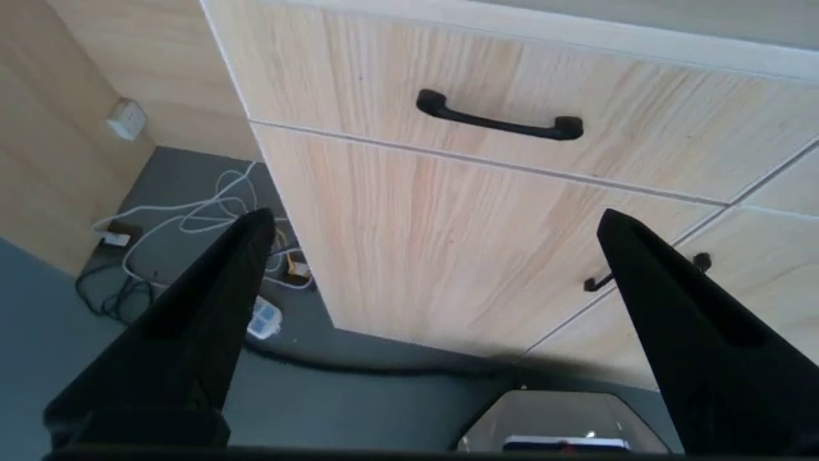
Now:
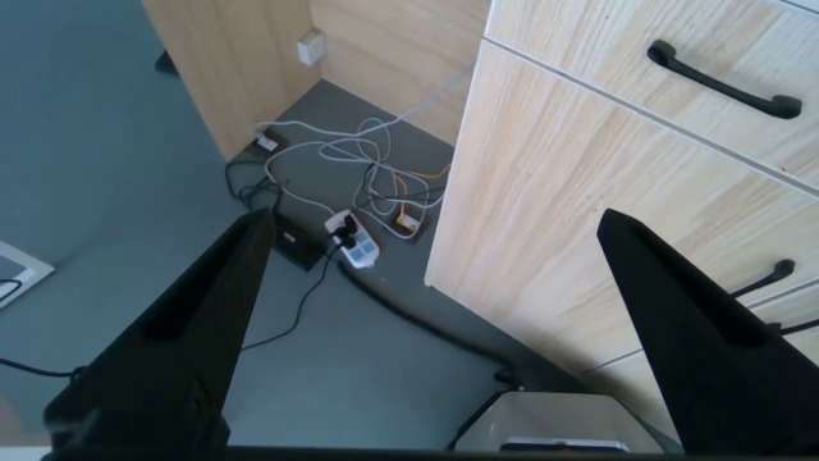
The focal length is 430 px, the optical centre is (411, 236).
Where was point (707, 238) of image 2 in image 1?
[561, 241]
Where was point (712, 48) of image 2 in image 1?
[477, 87]
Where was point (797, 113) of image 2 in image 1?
[581, 132]
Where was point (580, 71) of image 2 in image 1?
[364, 131]
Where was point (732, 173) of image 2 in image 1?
[553, 187]
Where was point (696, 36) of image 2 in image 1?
[456, 79]
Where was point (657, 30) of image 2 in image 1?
[416, 81]
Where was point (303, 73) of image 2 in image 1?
[131, 150]
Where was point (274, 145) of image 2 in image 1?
[126, 238]
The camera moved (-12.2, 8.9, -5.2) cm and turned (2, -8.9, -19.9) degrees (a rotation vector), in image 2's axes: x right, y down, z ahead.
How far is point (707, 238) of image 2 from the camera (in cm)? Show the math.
Same point in image 1: (561, 241)
Lens distortion: small
Without the rotation = (561, 241) rotated by (-2, 8.9, 19.9) degrees = (626, 323)
Shift in y = 323 - 238 = 85 px
Pixels from centre = 323 - 236 = 87 px
Depth = (focal length * move down - pixels from centre * move ahead) / shift = (430 * 8.9 - 87 * (-5.2)) / 85 = (3827 - (-452.4)) / 85 = 4279.4 / 85 = 50.3 cm
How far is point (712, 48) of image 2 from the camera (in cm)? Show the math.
Same point in image 1: (477, 87)
Lens distortion: small
Without the rotation = (477, 87) rotated by (-2, 8.9, 19.9) degrees = (592, 141)
Shift in x = 592 - 712 = -120 px
Pixels from centre = 592 - 411 = 181 px
Depth = (focal length * move right - pixels from centre * move ahead) / shift = (430 * (-12.2) - 181 * (-5.2)) / (-120) = (-5246 - (-941.2)) / (-120) = -4304.8 / (-120) = 35.9 cm
